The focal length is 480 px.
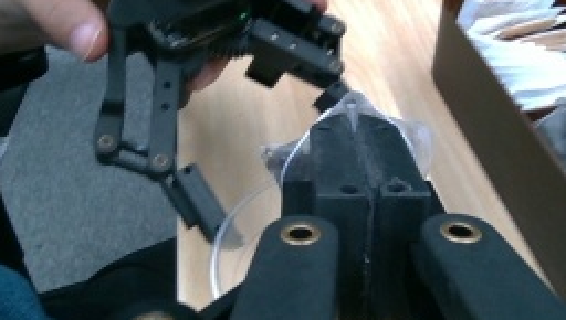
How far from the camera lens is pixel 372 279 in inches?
3.20

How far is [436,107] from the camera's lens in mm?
328

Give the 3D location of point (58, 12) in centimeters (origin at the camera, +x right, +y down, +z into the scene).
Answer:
(-9.4, -6.2, 20.1)

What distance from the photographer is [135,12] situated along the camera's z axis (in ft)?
0.666

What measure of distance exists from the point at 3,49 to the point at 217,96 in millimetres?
138

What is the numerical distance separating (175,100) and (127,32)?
1.41 inches

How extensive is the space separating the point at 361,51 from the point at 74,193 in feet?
3.132

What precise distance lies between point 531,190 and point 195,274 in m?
0.178

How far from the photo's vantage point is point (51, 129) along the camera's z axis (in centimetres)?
129.3

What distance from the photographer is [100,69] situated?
4.765ft

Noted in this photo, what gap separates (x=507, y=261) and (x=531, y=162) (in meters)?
0.192

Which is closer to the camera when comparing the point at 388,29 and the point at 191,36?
the point at 191,36

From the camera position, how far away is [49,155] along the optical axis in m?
1.233

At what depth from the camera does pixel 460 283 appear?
0.197 feet

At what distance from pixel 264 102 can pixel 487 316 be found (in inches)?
11.78

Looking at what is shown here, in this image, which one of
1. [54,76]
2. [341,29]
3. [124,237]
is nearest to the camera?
[341,29]

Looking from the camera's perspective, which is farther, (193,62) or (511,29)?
(511,29)

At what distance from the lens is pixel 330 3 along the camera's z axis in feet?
1.394

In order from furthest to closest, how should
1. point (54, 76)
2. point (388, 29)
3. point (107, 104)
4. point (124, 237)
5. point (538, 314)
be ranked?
point (54, 76) > point (124, 237) > point (388, 29) > point (107, 104) > point (538, 314)

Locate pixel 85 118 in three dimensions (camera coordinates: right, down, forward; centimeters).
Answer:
(-52.8, -11.5, 131.3)

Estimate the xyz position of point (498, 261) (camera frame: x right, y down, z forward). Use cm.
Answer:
(2.9, 1.3, 6.3)

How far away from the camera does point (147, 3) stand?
0.204 metres
